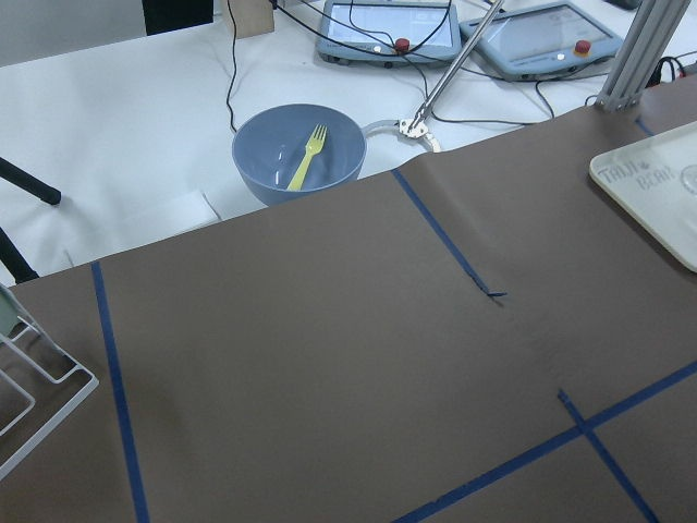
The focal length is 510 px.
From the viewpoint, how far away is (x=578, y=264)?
24.04 inches

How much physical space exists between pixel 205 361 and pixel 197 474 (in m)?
0.112

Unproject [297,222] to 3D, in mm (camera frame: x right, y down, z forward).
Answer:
(-65, -52, 639)

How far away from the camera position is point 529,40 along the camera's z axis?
1.050 metres

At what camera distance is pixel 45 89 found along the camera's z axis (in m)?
0.971

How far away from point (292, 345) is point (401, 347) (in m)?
0.115

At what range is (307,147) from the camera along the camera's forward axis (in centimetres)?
80.3

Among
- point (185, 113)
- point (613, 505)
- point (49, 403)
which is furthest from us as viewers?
point (185, 113)

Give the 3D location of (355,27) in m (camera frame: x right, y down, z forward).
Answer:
(0.014, -0.497, 1.063)

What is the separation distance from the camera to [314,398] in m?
0.500

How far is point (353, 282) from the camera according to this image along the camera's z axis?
0.586 metres

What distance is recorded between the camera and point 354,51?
1012 millimetres

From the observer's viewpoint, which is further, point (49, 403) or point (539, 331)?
point (539, 331)

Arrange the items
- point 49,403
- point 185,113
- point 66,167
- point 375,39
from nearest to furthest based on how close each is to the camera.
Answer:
1. point 49,403
2. point 66,167
3. point 185,113
4. point 375,39

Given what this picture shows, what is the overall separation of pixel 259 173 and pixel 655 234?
0.546 metres

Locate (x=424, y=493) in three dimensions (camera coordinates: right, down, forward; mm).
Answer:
(67, 203, 449)

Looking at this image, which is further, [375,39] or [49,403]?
[375,39]

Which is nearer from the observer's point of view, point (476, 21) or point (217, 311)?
point (217, 311)

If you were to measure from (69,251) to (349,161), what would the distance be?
17.01 inches

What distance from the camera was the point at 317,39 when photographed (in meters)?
1.086

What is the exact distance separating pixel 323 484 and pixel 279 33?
962 mm

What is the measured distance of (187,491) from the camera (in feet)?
1.463

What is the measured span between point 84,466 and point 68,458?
0.019 m
